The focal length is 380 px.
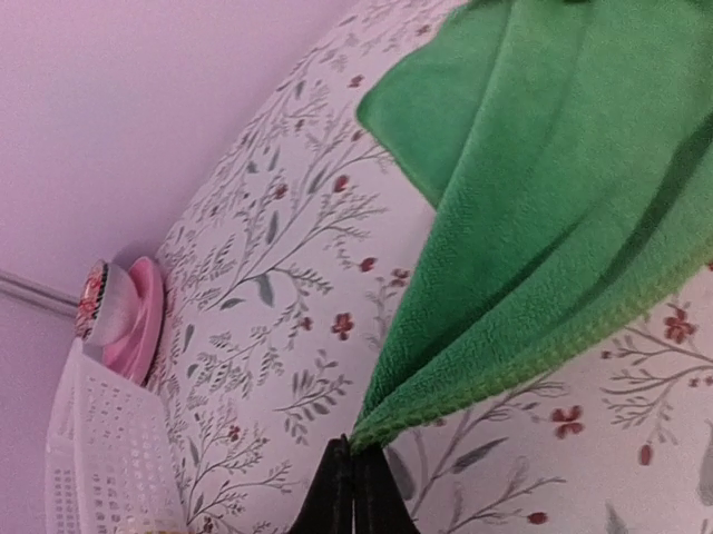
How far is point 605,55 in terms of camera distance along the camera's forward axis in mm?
152

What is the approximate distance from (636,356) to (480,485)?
84 millimetres

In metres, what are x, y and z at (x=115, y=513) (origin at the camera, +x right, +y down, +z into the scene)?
(-0.175, 0.185, 0.199)

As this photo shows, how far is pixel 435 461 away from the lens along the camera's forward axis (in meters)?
0.156

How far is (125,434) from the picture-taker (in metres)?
0.265

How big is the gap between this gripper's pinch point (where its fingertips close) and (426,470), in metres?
0.085

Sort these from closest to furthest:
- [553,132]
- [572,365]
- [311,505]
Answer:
[311,505], [572,365], [553,132]

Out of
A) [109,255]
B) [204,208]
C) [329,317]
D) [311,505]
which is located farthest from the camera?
[109,255]

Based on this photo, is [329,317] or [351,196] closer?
[329,317]

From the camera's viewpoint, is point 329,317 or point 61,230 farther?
point 61,230

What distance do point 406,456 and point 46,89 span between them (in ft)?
1.683

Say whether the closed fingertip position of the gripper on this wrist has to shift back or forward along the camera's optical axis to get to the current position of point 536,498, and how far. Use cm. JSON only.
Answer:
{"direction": "forward", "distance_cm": 2.7}

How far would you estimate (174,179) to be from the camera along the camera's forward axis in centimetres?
47.2

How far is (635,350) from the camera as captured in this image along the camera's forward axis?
0.382 feet

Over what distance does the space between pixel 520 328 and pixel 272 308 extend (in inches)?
7.16

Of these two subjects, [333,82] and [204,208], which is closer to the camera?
[333,82]

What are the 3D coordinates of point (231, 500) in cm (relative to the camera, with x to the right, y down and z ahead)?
(-9.1, 17.7, 23.5)

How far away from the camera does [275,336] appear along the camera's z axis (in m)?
0.261

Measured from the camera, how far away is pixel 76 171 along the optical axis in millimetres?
402

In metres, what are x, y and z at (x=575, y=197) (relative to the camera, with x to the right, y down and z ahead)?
(0.098, -0.028, 0.147)

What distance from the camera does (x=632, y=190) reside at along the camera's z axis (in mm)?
130

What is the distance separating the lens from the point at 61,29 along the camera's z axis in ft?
0.922

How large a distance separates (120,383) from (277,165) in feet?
0.849

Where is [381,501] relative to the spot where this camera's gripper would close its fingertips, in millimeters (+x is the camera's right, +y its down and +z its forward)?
(5, -5, -30)

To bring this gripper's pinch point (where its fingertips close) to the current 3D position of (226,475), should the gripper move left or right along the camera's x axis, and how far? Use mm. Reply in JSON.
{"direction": "left", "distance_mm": 96}

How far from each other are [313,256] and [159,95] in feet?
1.022

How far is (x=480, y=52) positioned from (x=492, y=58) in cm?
1.4
